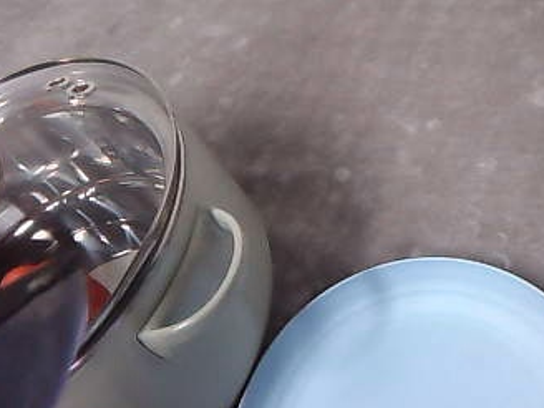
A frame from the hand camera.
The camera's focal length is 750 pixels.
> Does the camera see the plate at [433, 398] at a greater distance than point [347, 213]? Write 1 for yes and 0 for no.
0
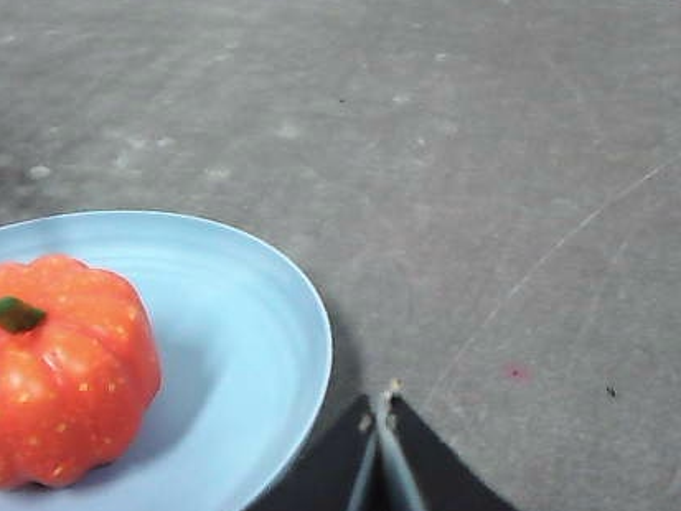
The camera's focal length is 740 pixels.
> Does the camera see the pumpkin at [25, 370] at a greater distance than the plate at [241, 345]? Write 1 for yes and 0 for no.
0
